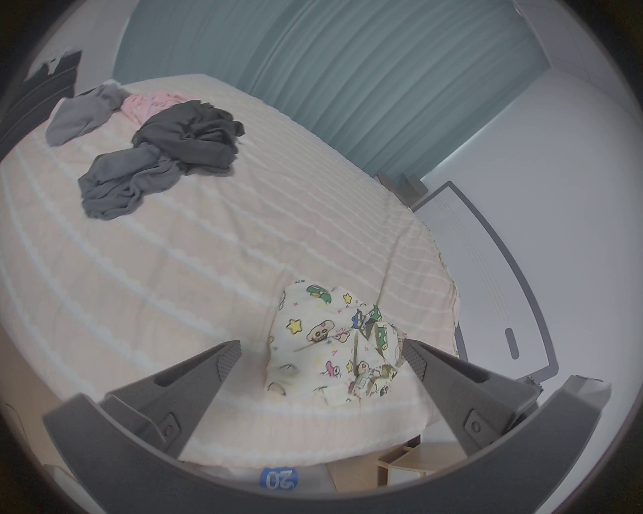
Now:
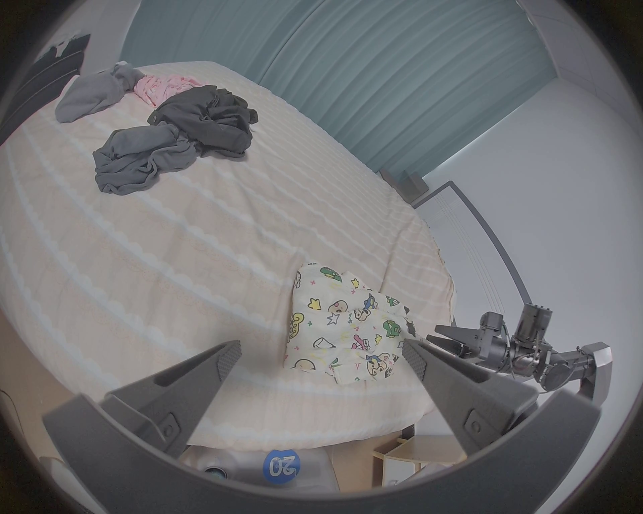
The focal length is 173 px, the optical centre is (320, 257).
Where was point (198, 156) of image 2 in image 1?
[182, 174]
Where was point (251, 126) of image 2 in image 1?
[239, 139]
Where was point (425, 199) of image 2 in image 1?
[424, 202]
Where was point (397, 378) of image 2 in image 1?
[394, 394]
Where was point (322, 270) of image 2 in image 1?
[308, 289]
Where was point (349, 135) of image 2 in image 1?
[345, 140]
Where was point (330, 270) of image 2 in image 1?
[317, 288]
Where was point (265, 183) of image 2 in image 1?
[252, 197]
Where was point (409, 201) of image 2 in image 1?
[408, 204]
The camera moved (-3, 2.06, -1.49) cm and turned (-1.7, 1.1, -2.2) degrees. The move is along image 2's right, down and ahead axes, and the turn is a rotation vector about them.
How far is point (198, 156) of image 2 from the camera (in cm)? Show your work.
Same point in image 1: (182, 174)
Lens distortion: too large to triangulate
Depth ≈ 29.1 cm
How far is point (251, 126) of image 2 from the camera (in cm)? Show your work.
Same point in image 1: (239, 139)
Lens distortion: too large to triangulate
Depth ≈ 47.9 cm
